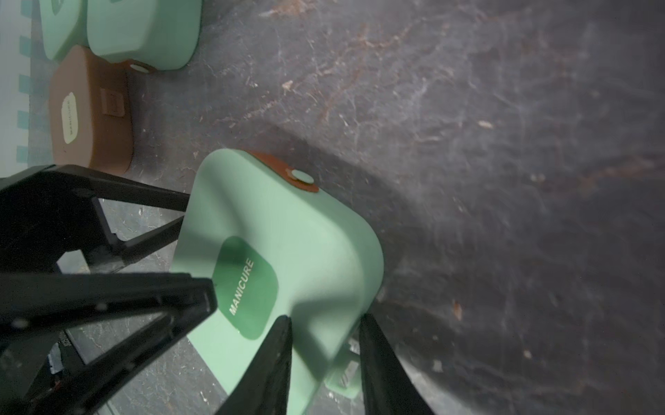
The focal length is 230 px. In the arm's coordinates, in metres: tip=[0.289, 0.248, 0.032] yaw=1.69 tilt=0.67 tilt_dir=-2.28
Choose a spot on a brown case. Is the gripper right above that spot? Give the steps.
Brown case: pixel (88, 98)
Where the gripper would land: (328, 334)
Error right in the picture ≈ -0.221 m
Error up in the picture ≈ 0.130 m
Picture right, in the arm's axes = (cos(yaw), sin(yaw)) = (cos(1.69), sin(1.69)) = (-0.119, 0.993)
Picture up, in the arm's axes = (-sin(yaw), cos(yaw)) = (-0.993, -0.119)
Move = error right × picture right + error up × picture up = -0.221 × (-0.119, 0.993) + 0.130 × (-0.993, -0.119) = (-0.103, -0.235) m
Target = tip + move = (0.289, 0.248) + (-0.103, -0.235) = (0.186, 0.013) m
Distance to move = √((-0.103)² + (-0.235)²) = 0.257 m
Lined up (within 0.02 m)? 0.257 ≥ 0.02, so no
